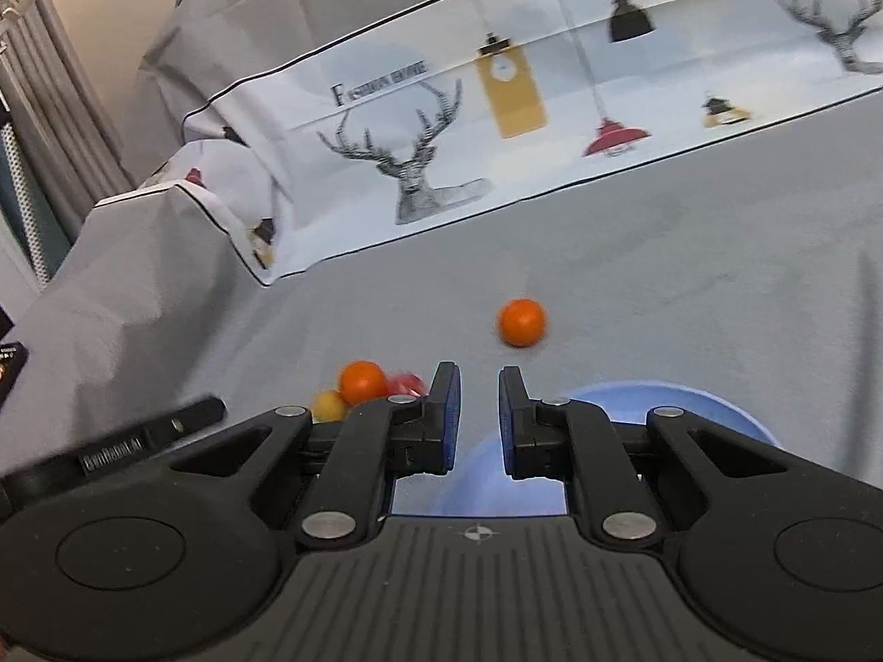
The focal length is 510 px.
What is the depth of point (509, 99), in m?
0.621
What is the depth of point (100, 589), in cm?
3.5
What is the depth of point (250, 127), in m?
0.631
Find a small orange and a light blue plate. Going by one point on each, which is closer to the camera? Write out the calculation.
Small orange: at (520, 322), depth ~ 38.1 cm
Light blue plate: at (479, 491), depth ~ 27.8 cm
Compare the depths: 27.8 < 38.1
Closer to the camera: light blue plate
